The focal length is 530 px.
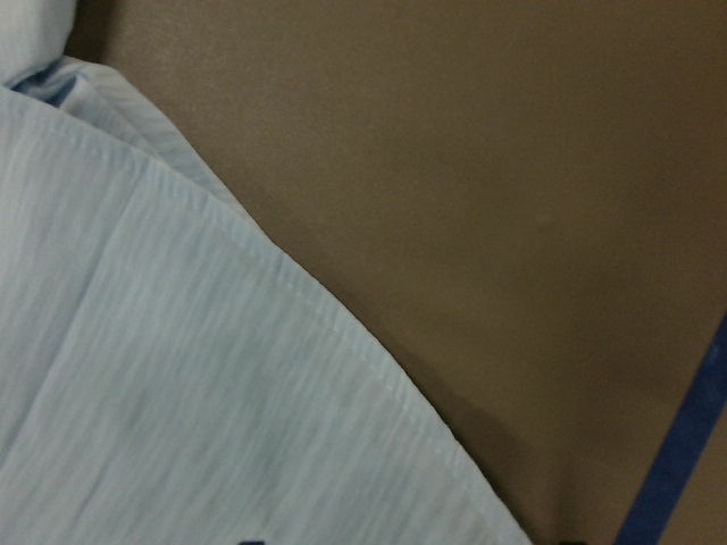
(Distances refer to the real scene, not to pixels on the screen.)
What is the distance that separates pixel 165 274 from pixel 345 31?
95mm

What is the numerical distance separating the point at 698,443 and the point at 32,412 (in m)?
0.20

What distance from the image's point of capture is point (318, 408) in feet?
0.51

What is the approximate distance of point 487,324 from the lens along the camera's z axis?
0.15 meters

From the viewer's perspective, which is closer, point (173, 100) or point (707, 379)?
point (707, 379)

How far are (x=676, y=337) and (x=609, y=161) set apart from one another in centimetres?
5.3

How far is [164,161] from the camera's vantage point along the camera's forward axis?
0.17 metres

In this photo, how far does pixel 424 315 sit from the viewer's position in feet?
0.51

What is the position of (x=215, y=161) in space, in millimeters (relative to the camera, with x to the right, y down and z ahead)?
(-48, -35, 167)

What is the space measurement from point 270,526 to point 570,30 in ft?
0.56

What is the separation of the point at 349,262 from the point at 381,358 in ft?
0.10

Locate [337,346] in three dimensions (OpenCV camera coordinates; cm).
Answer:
(-0.8, 2.2, 15.5)

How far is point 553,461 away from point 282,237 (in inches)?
4.05

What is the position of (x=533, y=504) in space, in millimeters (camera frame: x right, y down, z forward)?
(48, 66, 148)

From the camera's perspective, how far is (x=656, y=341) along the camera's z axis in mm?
146

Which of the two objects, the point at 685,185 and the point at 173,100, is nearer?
the point at 685,185

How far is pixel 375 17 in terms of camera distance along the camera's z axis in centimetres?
16.4

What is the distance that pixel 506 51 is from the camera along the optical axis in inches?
6.19

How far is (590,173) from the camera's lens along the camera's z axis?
152 millimetres

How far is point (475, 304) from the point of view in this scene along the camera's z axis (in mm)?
154
